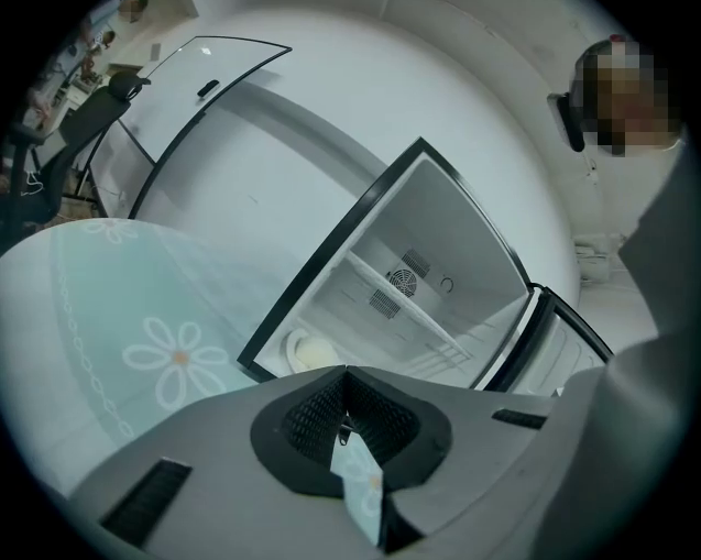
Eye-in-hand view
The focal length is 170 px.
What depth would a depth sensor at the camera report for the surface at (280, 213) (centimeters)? 73.3
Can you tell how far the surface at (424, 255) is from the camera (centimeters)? 43.2
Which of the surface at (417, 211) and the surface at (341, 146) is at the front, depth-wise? surface at (417, 211)
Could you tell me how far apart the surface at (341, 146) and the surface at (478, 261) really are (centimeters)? 80.0
